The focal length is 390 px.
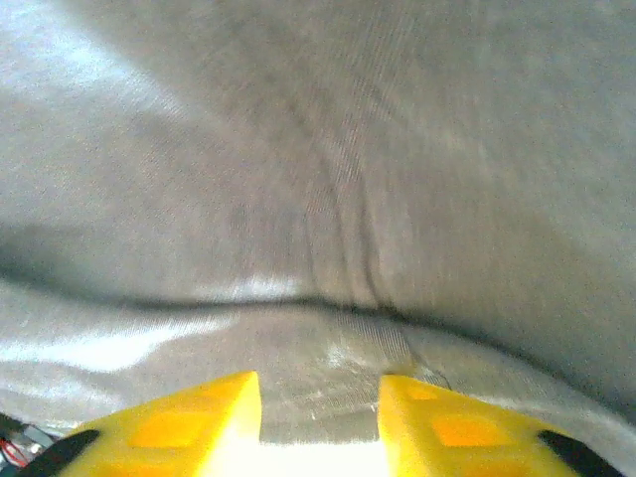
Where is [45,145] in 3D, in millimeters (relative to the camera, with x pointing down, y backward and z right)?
(-23, -91, -64)

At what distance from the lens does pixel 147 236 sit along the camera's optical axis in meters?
0.104

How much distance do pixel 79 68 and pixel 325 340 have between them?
8.3cm

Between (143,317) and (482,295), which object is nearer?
(482,295)

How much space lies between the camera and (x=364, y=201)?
0.075m

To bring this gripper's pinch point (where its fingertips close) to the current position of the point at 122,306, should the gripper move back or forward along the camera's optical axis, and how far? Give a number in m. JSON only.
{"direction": "forward", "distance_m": 0.040}

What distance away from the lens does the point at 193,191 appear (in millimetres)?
87

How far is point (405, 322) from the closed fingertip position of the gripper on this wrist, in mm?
27

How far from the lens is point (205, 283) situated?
0.111 meters

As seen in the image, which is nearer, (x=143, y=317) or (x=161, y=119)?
(x=161, y=119)

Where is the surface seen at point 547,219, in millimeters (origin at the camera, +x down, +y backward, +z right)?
(-4, -68, 40)

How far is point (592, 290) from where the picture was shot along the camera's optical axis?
75mm

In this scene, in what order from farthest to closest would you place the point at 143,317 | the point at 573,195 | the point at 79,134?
the point at 143,317, the point at 79,134, the point at 573,195

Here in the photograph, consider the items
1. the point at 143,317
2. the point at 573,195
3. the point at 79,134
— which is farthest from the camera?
the point at 143,317

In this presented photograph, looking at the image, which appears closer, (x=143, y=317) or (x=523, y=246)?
(x=523, y=246)

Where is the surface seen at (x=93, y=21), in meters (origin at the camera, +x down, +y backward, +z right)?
(-0.038, -0.067, -0.039)

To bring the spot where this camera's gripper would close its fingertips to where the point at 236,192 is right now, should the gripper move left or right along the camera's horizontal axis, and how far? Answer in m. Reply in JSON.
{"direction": "left", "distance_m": 0.018}

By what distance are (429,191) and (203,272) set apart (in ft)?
0.219

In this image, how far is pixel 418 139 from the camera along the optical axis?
6.5cm

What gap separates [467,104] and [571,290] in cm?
4.5

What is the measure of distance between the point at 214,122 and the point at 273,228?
0.026 meters

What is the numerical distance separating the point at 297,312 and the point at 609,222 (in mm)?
72

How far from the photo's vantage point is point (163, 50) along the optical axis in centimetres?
6.7

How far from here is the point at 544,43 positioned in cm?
5.1

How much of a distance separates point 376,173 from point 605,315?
5.6 cm

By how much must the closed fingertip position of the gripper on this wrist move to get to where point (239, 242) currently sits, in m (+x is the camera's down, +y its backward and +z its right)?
(-0.036, -0.002, -0.020)

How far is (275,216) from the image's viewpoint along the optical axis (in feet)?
0.279
